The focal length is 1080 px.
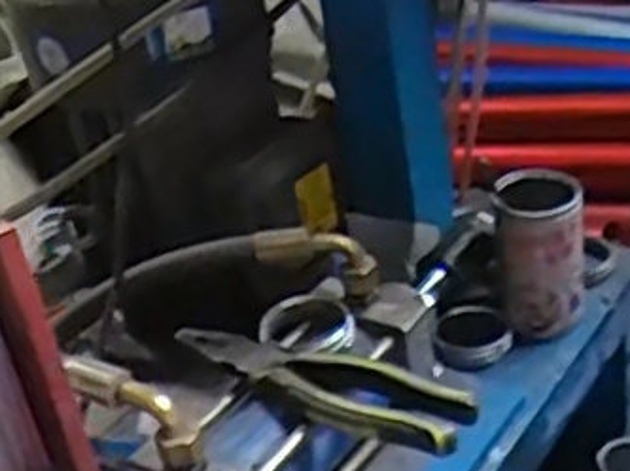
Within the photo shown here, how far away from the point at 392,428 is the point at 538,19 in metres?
0.720

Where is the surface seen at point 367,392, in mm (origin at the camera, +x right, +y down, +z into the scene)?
(31, 93, 636)

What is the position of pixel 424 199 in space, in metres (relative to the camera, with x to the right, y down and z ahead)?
(0.083, -0.027, 0.818)

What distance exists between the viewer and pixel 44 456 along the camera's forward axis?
43.1cm

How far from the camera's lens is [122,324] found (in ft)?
3.003

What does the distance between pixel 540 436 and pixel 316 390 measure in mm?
211

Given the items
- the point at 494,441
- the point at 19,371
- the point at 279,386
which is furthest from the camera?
the point at 494,441

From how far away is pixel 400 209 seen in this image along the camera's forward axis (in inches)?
32.39

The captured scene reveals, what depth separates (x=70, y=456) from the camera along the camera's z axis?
16.99 inches

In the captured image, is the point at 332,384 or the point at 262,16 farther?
the point at 262,16

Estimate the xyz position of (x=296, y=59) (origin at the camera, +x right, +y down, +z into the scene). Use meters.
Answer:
(-0.021, -0.196, 1.211)

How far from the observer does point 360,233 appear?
86.2 cm

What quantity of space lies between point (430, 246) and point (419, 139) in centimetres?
8.4

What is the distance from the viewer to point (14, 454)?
1.393 feet

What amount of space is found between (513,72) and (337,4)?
1.294 ft

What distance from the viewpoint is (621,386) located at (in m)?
0.876

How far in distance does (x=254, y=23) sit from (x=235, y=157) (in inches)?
4.41

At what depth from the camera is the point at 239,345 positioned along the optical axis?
661 millimetres

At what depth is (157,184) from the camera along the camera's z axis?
2.639 ft

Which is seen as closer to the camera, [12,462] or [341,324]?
[12,462]

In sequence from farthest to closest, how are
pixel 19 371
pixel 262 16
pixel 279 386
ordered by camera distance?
pixel 262 16, pixel 279 386, pixel 19 371

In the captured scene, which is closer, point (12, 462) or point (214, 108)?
point (12, 462)

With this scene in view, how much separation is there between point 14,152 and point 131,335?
0.396 m
